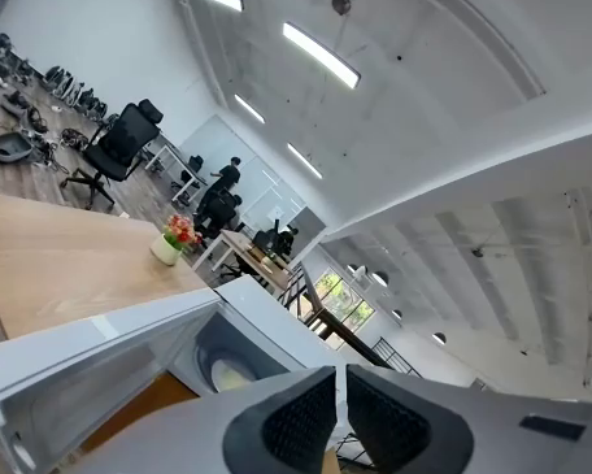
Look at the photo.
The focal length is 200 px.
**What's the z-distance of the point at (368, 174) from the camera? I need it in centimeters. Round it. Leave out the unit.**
427

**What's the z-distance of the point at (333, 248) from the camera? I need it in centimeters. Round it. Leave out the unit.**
660

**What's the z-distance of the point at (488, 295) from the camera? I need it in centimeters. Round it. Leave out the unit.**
287

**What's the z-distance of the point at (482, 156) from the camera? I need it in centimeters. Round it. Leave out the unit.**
171

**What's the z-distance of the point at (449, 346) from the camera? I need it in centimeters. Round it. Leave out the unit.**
424

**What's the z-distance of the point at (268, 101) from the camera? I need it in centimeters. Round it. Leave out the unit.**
517

